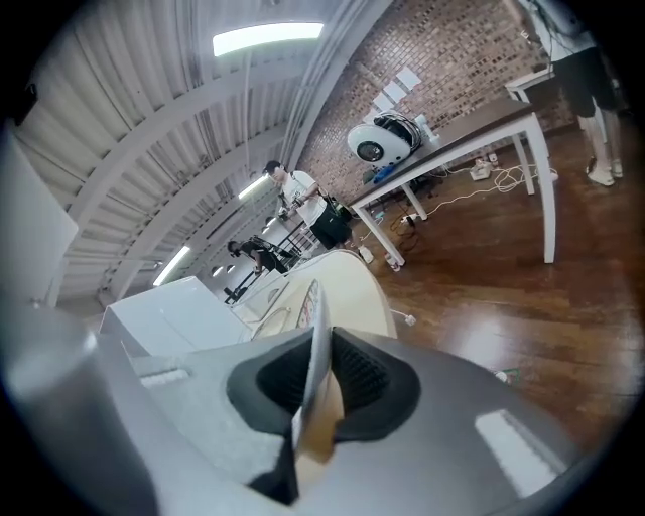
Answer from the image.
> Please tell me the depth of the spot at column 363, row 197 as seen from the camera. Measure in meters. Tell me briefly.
Somewhere near 0.94 metres.
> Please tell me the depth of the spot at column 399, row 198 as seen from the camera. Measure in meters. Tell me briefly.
Somewhere near 2.49 metres.
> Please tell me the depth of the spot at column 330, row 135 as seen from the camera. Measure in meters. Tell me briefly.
Somewhere near 2.57 metres.
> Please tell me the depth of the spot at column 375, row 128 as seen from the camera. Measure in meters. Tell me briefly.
Somewhere near 0.69 metres.
